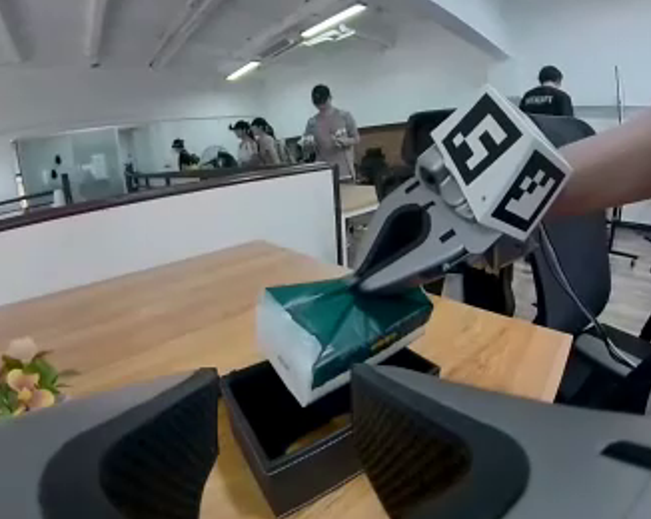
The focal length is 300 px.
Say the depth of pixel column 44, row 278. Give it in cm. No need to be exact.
~67 centimetres
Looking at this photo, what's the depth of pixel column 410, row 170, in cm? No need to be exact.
~95 centimetres
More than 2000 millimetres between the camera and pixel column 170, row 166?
Yes
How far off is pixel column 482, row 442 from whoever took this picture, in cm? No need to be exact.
~6 centimetres
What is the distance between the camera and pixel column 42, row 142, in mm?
~4011 millimetres
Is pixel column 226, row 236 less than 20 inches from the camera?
No
